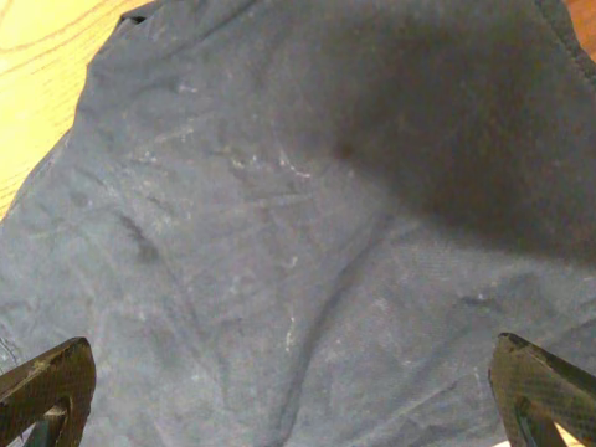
Pixel (447,207) closer than 140 mm to the lens? (Y/N) Answer: N
Find the difference in distance from the camera, pixel (304,381) versus pixel (76,347). In millimetres, please. Number only. Answer: 131
In this picture, how far from the camera is pixel (186,311), in millimetres? Number only. Answer: 252
What's the distance to pixel (450,93) from the camera position, in millimetres? Number only. Answer: 202
Guess how far pixel (215,127) is from the lens. In millimetres, please. Number only. Answer: 251
Estimate the camera's range to pixel (291,235). In millimetres, please. Number only. Answer: 229
